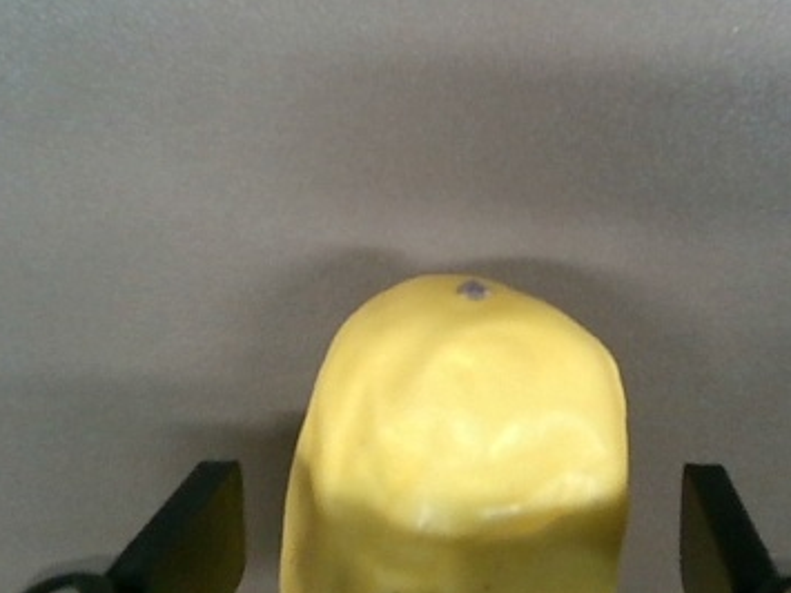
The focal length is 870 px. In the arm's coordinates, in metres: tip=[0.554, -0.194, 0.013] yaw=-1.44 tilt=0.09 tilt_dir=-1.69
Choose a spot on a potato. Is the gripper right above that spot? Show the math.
Potato: pixel (457, 493)
Where the gripper would land: (462, 530)
Offset right in the picture ≈ -0.001 m
Offset up in the picture ≈ 0.024 m
Picture right, in the arm's axes = (cos(yaw), sin(yaw)) = (cos(-1.44), sin(-1.44)) = (0.130, -0.991)
Picture up, in the arm's axes = (-sin(yaw), cos(yaw)) = (0.991, 0.130)
Move = offset right × picture right + offset up × picture up = -0.001 × (0.130, -0.991) + 0.024 × (0.991, 0.130) = (0.024, 0.004) m
Goal = tip + move = (0.554, -0.194) + (0.024, 0.004) = (0.578, -0.190) m
Distance to move = √(0.024² + 0.004²) = 0.024 m
Lined up (within 0.02 m)? 0.024 ≥ 0.02, so no
